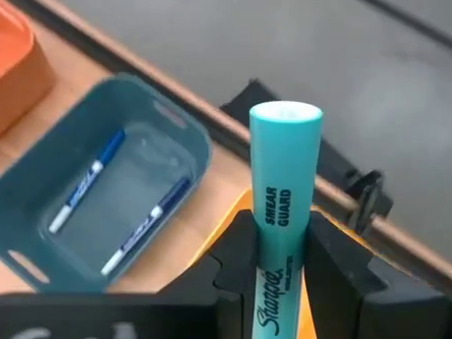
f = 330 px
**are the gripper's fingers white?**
no, they're black

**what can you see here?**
a teal sharpie highlighter between black gripper fingers, a dark teal bin with two blue and white markers in it, and parts of some orange objects on a wooden surface.

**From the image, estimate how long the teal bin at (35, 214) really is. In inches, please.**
8.1

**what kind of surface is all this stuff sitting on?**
a light wooden tabletop

